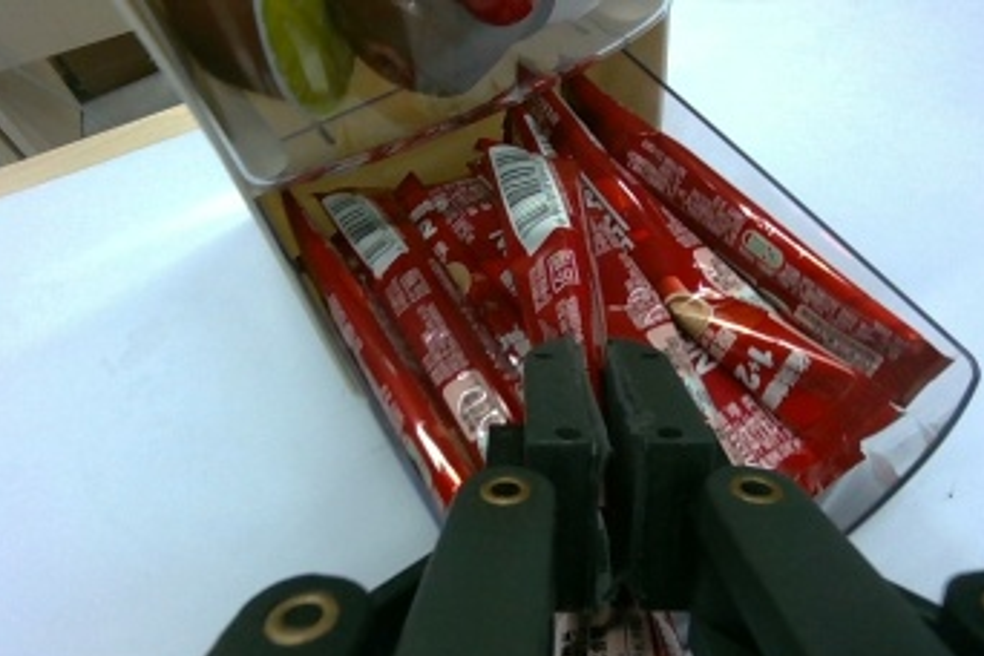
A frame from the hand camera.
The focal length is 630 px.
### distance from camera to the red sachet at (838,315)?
approx. 15.7 centimeters

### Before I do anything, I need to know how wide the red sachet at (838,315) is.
approx. 1.6 centimeters

